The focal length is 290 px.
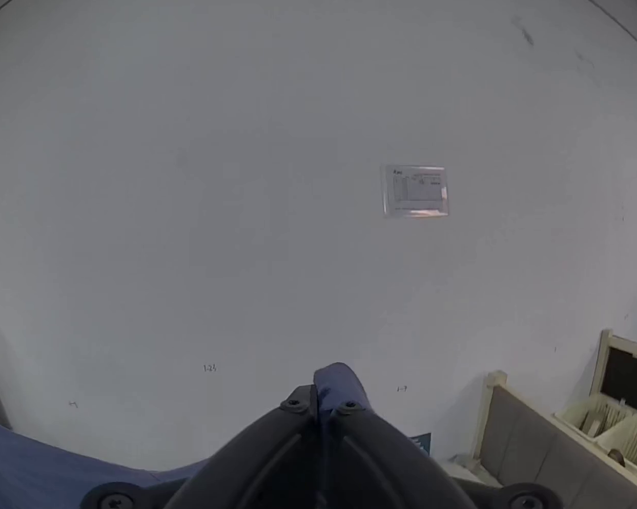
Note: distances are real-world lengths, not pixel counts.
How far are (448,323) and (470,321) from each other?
0.092m

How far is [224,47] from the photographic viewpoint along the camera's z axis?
0.793m

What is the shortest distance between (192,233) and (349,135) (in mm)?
556

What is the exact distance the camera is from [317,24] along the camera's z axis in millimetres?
820

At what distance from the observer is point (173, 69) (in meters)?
0.778

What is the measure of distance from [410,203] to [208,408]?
925 millimetres

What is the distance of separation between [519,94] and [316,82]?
2.755 feet

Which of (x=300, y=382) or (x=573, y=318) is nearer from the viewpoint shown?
(x=300, y=382)

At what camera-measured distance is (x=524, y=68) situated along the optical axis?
896 mm

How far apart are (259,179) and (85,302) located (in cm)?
72.5

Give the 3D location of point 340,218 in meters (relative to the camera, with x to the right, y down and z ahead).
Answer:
(0.063, -0.105, 0.848)

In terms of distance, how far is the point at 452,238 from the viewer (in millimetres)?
881

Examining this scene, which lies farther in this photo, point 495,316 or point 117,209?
point 495,316

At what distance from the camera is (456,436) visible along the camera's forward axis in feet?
2.952

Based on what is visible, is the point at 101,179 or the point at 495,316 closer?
the point at 101,179

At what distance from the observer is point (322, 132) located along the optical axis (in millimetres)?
836

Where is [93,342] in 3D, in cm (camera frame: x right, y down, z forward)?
(-77.8, 29.7, 77.9)

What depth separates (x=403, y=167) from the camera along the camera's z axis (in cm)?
86.1

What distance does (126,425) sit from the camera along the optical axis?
2.588 feet

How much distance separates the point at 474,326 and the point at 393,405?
0.390 metres

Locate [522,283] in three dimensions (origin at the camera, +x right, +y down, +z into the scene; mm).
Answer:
(759, 104, 911)
